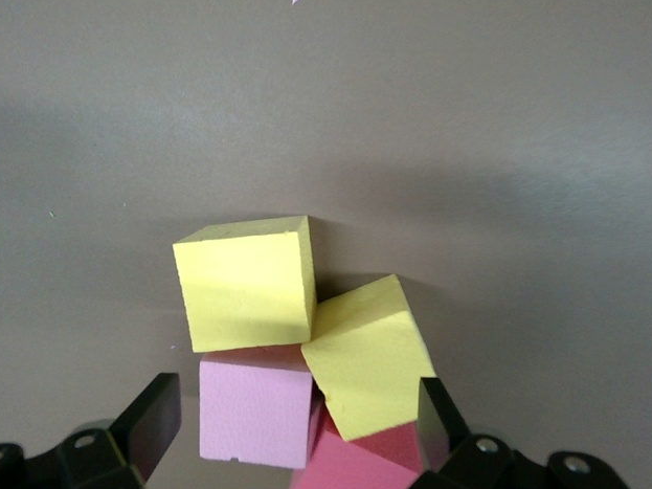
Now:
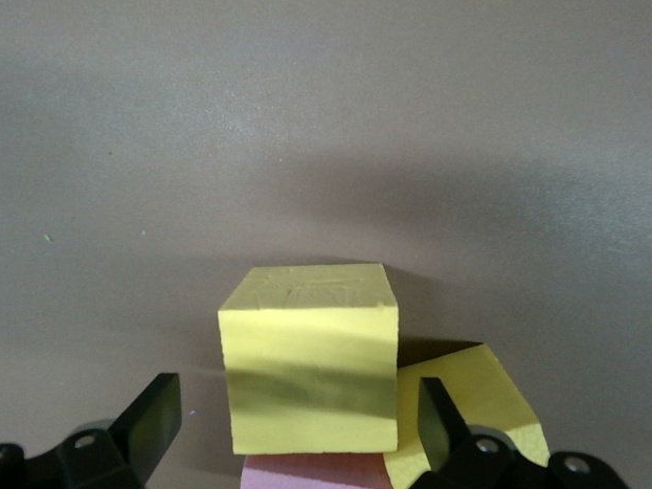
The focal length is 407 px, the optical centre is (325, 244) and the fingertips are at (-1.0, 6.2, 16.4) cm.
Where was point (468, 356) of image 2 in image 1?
[379, 283]
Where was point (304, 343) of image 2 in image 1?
[234, 264]
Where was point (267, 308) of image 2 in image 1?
[207, 240]
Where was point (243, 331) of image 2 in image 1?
[191, 257]
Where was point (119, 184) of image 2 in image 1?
[104, 168]
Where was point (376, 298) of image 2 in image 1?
[285, 229]
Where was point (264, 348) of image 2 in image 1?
[206, 269]
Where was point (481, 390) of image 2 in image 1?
[379, 300]
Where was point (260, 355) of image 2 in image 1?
[204, 274]
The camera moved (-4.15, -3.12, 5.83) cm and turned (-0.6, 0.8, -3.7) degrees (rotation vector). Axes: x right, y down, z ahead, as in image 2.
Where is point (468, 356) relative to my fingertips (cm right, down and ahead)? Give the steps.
Same point in image 1: (379, 283)
Lens distortion: small
Corrected for the turn = (379, 283) rotated by (0.6, -0.8, 3.7) degrees = (371, 282)
Parallax in x = 371 - 468 = -97 px
Pixels from centre = 371 - 325 = 46 px
Depth = (focal length * move right - pixels from centre * move ahead) / parallax = (407 * (-4.15) - 46 * 5.83) / (-97) = (-1689.05 - 268.18) / (-97) = -1957.23 / (-97) = 20.2 cm
Right of the camera = (x - centre x) * depth / focal length = (468 - 325) * 20.2 / 407 = 7.1 cm
Down from the camera = (y - centre y) * depth / focal length = (356 - 244) * 20.2 / 407 = 5.6 cm
From the fingertips = (right, down, depth) - fingertips = (7.1, 5.6, 20.2) - (-1.0, 6.2, 16.4) = (8.1, -0.6, 3.8) cm
Between the fingers? no
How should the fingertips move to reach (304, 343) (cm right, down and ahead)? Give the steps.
Same point in image 1: (234, 264)
Lens distortion: small
Corrected for the turn = (234, 264) rotated by (0.6, -0.8, 3.7) degrees = (227, 254)
Parallax in y = 254 - 343 = -89 px
Pixels from centre = 254 - 244 = 10 px
Depth = (focal length * move down - pixels from centre * move ahead) / parallax = (407 * (-3.12) - 10 * 5.83) / (-89) = (-1269.84 - 58.3) / (-89) = -1328.14 / (-89) = 14.9 cm
Right of the camera = (x - centre x) * depth / focal length = (304 - 325) * 14.9 / 407 = -0.8 cm
Down from the camera = (y - centre y) * depth / focal length = (343 - 244) * 14.9 / 407 = 3.6 cm
From the fingertips = (right, down, depth) - fingertips = (-0.8, 3.6, 14.9) - (-1.0, 6.2, 16.4) = (0.2, -2.6, -1.5) cm
Between the fingers? no
